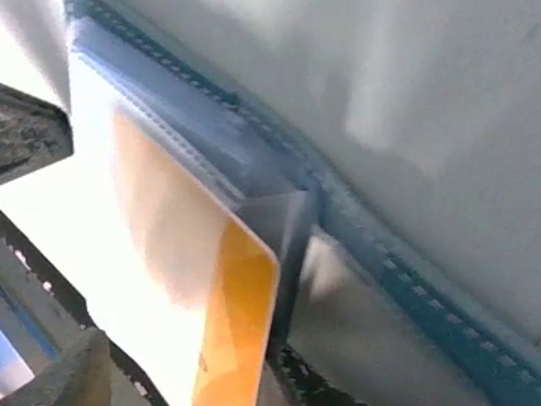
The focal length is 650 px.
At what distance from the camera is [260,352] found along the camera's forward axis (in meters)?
0.125

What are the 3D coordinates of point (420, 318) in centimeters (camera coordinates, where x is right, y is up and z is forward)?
(2.5, -2.0, 11.3)

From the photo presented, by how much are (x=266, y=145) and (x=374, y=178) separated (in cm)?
2.1

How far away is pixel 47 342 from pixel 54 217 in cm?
11.6

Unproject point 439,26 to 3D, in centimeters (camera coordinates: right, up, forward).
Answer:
(2.2, 2.3, 9.0)

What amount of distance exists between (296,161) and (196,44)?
34 mm

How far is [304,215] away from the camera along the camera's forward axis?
114 millimetres

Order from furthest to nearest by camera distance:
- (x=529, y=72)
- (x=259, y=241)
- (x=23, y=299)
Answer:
(x=23, y=299), (x=259, y=241), (x=529, y=72)

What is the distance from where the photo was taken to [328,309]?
0.425ft

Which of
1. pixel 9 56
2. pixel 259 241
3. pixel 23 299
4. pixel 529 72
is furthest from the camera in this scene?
pixel 23 299

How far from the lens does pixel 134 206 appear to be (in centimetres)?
14.6

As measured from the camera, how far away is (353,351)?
0.128 meters

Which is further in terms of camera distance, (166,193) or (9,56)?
(9,56)

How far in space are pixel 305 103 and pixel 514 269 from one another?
0.043 meters

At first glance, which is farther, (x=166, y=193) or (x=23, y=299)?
(x=23, y=299)

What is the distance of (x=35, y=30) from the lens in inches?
7.32

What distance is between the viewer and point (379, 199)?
111 millimetres

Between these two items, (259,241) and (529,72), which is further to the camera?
(259,241)

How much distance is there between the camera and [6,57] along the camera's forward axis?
213mm

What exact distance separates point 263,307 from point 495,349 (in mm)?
39

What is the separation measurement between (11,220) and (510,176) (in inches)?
10.47

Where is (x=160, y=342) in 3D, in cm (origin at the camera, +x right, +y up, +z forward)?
(-2.9, -3.7, 16.6)

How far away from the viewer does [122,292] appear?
0.576ft
